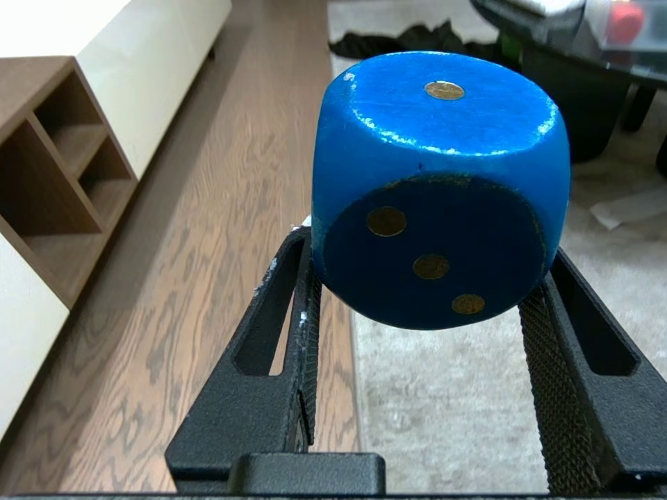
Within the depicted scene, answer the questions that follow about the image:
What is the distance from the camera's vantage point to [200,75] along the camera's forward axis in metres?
1.681

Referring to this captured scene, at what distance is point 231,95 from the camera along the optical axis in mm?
1566

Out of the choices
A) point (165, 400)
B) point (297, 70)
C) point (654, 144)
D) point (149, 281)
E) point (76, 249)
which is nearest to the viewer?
point (165, 400)

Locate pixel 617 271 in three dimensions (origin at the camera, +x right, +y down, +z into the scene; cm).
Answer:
(58.9, 4.5, 88.9)

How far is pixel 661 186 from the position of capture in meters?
1.044

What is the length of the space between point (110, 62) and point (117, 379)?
640 millimetres

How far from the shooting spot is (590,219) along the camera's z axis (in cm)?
99.8

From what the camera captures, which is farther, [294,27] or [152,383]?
[294,27]

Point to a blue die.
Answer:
(440, 187)

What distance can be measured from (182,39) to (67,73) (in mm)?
574

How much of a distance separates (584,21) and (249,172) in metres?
0.852

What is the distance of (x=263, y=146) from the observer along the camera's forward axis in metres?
1.336

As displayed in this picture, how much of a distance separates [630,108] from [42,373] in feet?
5.018

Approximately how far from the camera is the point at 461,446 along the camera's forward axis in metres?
0.697

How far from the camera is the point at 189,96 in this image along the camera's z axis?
1574 millimetres

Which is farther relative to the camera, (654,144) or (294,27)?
(294,27)

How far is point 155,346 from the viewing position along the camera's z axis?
0.900m

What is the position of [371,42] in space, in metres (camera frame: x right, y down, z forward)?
(0.140, -0.768, 1.675)
